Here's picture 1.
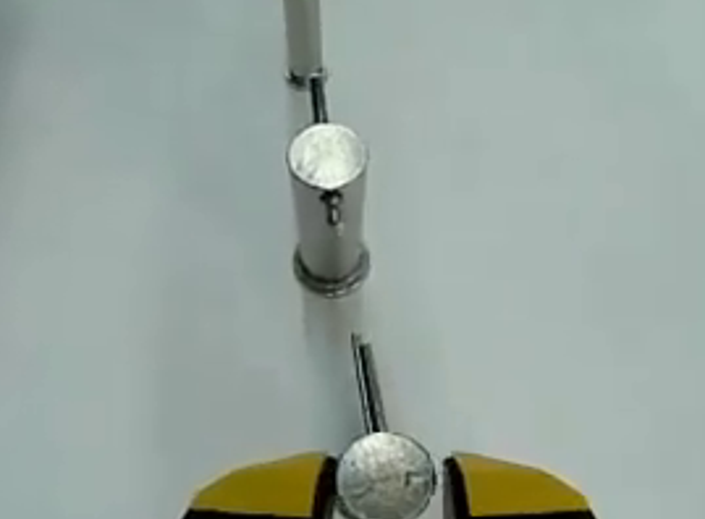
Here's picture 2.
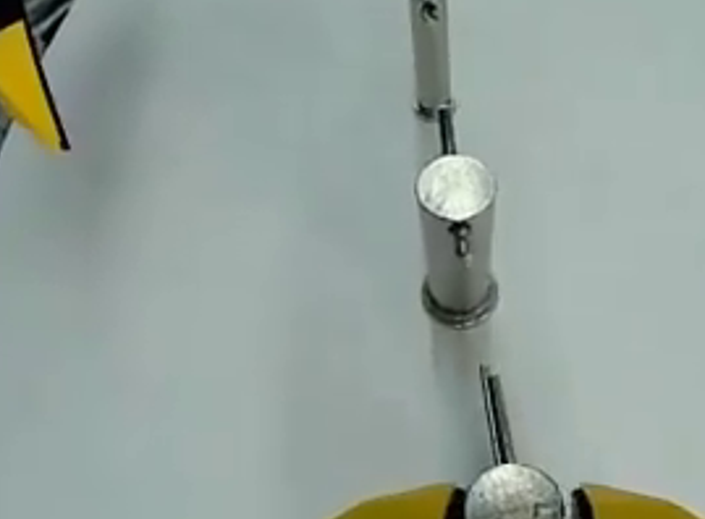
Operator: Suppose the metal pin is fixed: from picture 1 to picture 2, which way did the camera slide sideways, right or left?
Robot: Left
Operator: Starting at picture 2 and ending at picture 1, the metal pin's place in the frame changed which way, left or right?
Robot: Left
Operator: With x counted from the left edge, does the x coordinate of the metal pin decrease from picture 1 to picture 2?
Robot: No
